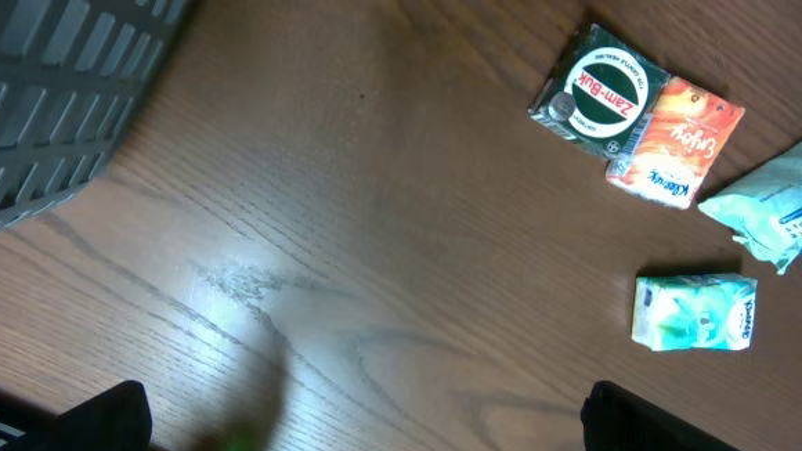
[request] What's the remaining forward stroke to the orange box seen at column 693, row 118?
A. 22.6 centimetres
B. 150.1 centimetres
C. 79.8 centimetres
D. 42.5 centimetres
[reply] A
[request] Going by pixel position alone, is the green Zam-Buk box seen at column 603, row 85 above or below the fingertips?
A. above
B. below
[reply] A
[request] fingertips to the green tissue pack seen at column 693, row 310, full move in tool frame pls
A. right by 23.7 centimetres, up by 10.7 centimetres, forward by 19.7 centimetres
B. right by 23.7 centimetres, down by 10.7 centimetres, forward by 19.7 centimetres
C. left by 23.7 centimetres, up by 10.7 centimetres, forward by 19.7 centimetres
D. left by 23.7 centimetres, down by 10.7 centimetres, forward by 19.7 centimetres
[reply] B
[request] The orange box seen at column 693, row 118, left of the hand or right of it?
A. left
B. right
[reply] B
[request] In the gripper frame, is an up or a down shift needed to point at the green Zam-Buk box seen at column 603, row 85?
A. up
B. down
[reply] A
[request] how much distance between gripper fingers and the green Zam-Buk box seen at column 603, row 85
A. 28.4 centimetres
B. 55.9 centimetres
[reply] A
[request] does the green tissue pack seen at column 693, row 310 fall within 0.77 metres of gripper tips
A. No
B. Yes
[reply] B
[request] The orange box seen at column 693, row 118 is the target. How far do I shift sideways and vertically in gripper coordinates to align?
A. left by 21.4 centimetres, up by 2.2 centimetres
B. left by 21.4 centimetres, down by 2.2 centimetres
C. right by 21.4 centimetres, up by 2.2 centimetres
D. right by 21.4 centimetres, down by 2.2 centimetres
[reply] C
